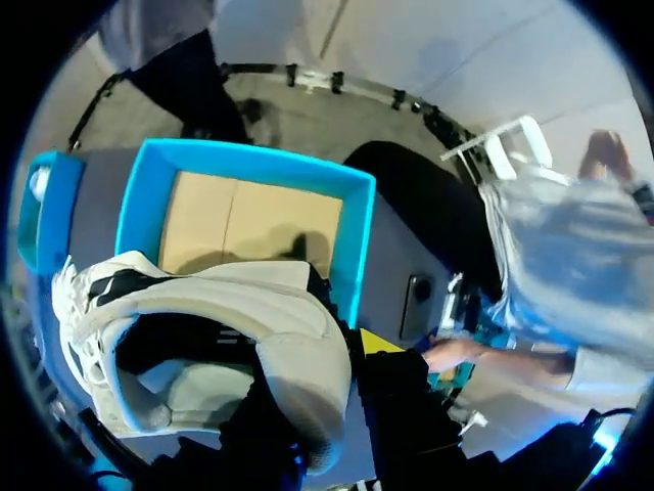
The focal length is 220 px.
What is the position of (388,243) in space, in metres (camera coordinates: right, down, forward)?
(0.103, -0.017, 0.460)

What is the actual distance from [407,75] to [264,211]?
1484mm

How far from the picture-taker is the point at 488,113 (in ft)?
3.823

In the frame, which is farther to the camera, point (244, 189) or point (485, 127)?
point (485, 127)

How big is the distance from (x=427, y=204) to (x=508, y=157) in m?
1.834

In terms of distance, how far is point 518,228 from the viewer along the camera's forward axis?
0.324 m

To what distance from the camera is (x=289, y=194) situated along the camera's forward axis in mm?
392

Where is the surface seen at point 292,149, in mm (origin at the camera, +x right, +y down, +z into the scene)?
(-289, -603, 1154)

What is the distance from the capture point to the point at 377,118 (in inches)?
52.58

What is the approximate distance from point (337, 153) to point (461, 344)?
120.3 centimetres

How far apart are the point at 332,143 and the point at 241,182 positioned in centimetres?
103.1

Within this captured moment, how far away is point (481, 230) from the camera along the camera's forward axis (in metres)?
0.380

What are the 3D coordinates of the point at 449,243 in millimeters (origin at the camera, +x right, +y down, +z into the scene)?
(237, -17, 432)

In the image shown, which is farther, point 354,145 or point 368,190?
point 354,145

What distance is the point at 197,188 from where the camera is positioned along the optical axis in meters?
0.335

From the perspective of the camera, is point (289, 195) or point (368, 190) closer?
point (368, 190)

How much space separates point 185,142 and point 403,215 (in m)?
0.446

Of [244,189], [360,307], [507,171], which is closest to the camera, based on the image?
[244,189]

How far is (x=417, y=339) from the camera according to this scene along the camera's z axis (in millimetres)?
483

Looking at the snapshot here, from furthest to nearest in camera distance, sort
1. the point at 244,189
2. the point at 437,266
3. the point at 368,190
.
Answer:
the point at 437,266, the point at 244,189, the point at 368,190

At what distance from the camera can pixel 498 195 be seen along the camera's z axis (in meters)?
0.395

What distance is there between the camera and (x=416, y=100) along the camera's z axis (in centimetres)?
136.1

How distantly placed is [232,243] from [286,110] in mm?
1199
